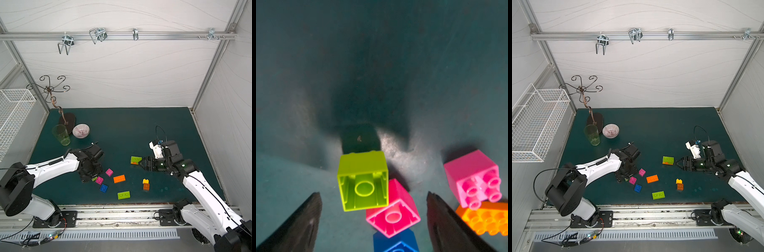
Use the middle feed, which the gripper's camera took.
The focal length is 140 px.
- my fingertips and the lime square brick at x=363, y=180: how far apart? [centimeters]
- roughly 1.9 centimetres
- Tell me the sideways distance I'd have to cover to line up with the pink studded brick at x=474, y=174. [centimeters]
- right by 7.2 centimetres
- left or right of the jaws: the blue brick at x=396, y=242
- right
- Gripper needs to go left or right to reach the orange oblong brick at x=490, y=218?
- right
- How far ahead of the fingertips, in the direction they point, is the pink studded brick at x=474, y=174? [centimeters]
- roughly 1.3 centimetres
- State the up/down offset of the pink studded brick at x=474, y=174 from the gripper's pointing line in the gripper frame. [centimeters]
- up by 1.0 centimetres
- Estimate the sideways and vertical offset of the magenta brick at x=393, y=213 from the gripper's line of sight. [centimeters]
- right by 1.5 centimetres, down by 2.3 centimetres
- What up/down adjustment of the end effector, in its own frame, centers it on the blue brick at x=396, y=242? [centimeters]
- down by 5.2 centimetres
